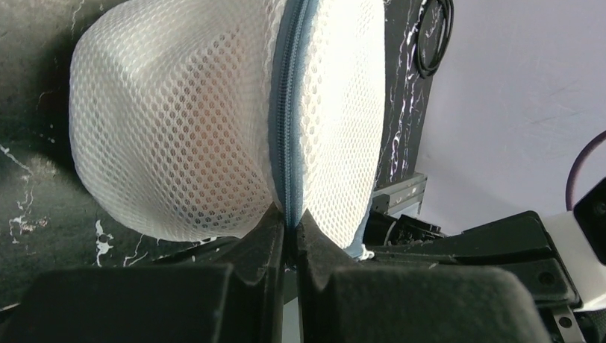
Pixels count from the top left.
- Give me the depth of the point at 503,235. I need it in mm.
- 207 millimeters
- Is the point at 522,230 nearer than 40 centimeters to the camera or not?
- yes
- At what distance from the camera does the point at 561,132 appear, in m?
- 0.559 meters
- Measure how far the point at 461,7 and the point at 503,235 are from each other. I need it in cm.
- 58.4 centimeters
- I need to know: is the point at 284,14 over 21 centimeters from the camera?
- no
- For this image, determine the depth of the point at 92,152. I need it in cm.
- 15.9 centimeters
